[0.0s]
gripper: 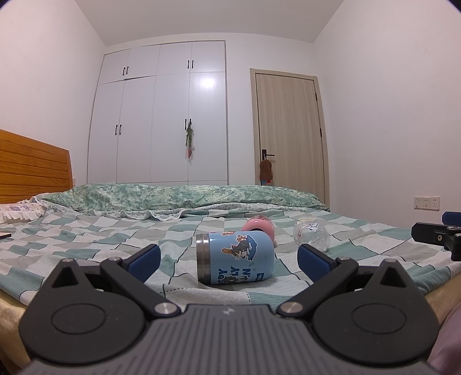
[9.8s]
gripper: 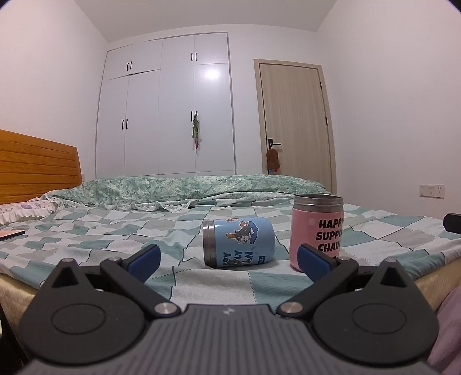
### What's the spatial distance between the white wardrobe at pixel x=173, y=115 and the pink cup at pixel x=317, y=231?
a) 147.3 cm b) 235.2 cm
b) 235.2 cm

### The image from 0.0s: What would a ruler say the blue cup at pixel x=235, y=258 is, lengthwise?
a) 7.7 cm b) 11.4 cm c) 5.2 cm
b) 11.4 cm

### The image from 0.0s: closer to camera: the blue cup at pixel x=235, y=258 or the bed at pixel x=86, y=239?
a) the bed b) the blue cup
b) the blue cup

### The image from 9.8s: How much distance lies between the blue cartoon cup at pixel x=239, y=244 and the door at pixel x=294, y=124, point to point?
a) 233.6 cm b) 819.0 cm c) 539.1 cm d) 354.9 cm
a) 233.6 cm

